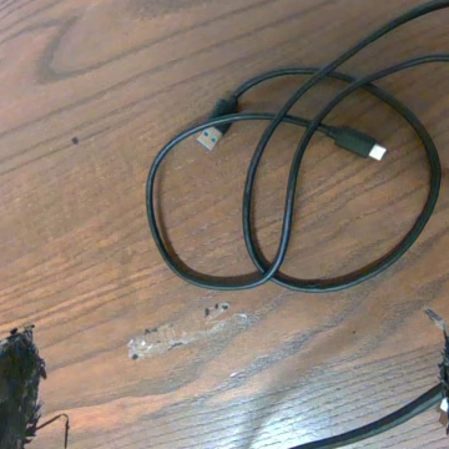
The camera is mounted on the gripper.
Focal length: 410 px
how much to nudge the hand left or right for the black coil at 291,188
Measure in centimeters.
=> 3.3 centimeters to the right
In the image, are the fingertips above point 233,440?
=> yes
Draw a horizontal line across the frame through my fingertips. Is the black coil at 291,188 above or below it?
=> above
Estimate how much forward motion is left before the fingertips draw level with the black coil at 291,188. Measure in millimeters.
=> 150 millimeters
